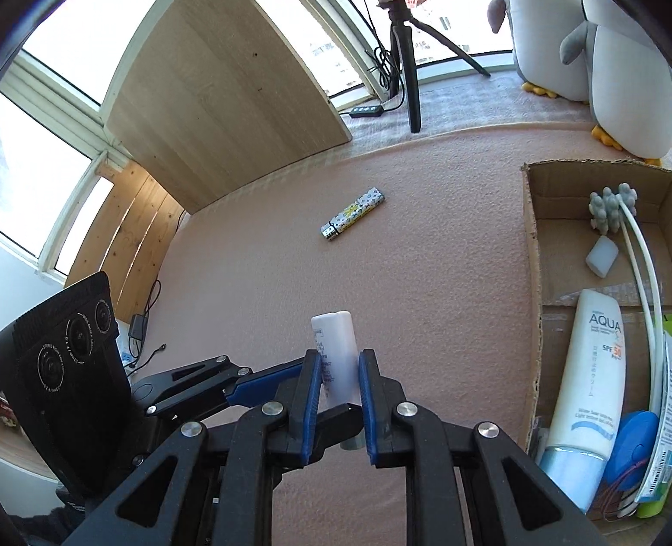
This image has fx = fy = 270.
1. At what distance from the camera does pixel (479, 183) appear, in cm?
About 23.2 centimetres.
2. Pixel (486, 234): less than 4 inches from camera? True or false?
False.
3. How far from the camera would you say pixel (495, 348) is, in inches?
The camera is 6.5 inches from pixel (495, 348).
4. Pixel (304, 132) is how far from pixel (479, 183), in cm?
Best guess: 29.6 centimetres.
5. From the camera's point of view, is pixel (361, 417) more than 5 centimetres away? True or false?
True.
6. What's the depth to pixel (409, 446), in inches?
That's 2.4 inches.
